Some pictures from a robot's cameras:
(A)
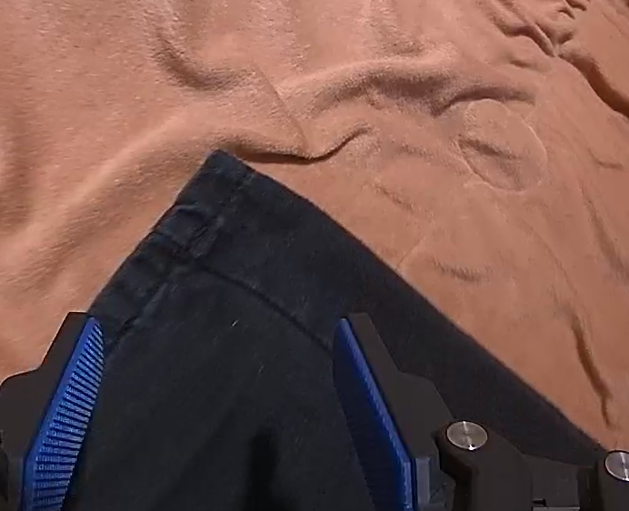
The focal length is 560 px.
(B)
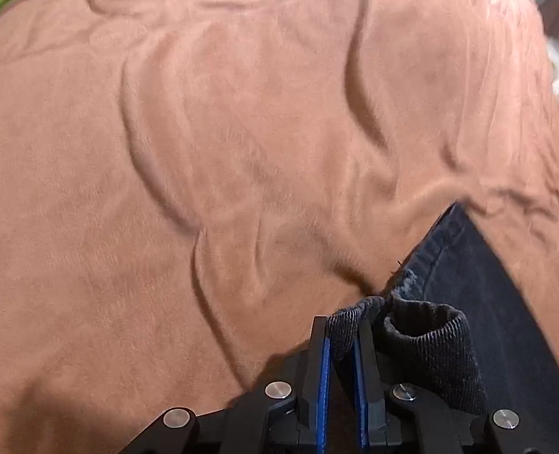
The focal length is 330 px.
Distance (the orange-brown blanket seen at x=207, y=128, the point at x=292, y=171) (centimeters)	6.4
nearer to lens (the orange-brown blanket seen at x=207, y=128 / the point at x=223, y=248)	point at x=223, y=248
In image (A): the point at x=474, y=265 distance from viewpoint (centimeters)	27.1
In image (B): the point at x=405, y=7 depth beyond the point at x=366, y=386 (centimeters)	17.3
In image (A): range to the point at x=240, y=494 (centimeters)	17.6
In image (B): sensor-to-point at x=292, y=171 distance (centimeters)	21.6
